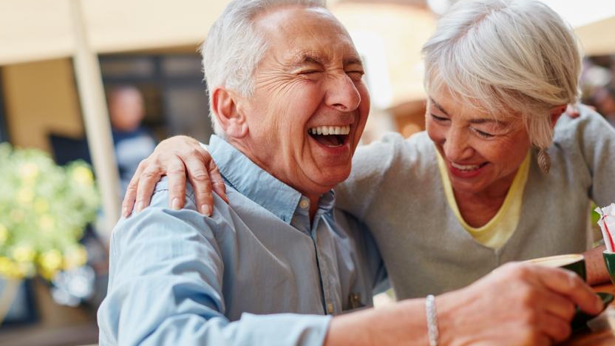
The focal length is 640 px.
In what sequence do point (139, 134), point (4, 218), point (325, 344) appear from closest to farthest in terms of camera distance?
1. point (325, 344)
2. point (4, 218)
3. point (139, 134)

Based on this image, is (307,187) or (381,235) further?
(381,235)

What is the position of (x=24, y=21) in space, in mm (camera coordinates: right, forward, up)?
(-1270, 2851, 677)

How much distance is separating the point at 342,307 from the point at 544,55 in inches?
32.3

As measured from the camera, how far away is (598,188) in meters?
1.81

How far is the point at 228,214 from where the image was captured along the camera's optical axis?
131 cm

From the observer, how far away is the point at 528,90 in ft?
5.27

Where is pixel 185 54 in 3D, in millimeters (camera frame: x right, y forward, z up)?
(-1512, 7928, 1474)

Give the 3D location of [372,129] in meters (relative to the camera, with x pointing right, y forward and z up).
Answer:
(0.73, 7.18, 0.49)

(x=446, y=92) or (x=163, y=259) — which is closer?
(x=163, y=259)

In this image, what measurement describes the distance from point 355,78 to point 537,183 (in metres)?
0.65

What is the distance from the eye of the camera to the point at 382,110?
22.6 feet

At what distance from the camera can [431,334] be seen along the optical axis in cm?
91

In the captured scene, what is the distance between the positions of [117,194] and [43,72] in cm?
493

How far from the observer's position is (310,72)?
1494 mm

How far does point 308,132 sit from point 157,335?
0.72 m

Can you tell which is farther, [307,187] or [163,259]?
[307,187]

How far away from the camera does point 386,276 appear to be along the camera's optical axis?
2013 millimetres

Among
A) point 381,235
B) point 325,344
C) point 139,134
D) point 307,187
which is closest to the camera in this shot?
point 325,344

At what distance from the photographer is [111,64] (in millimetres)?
7478

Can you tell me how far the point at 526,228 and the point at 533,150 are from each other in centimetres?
27

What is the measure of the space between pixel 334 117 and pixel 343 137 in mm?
112

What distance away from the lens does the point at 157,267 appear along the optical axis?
1.02m
